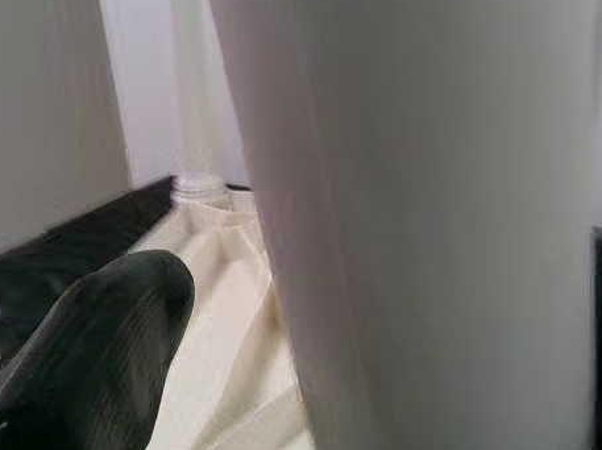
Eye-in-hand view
Question: From this vantage point, how far off is pixel (9, 107) (millimeters)?
Answer: around 818 millimeters

Question: Which has more distance from the camera: pixel (131, 305) or pixel (189, 286)?
Answer: pixel (189, 286)

Question: Please tell me the depth of pixel (79, 303) as seen from the camera. (in millimeters)
Answer: around 73 millimeters

Question: Checking: how far is pixel (71, 344) from my camera right now (millimeters)?
Answer: around 65 millimeters

Question: Distance of pixel (27, 92) from the lens (millimeters)?
Answer: around 822 millimeters

Question: please estimate depth for pixel (136, 263)
(in millimeters)
Answer: around 87 millimeters

Question: Pixel (131, 305) is how far from pixel (27, 92) (millimeters)?
Answer: around 877 millimeters

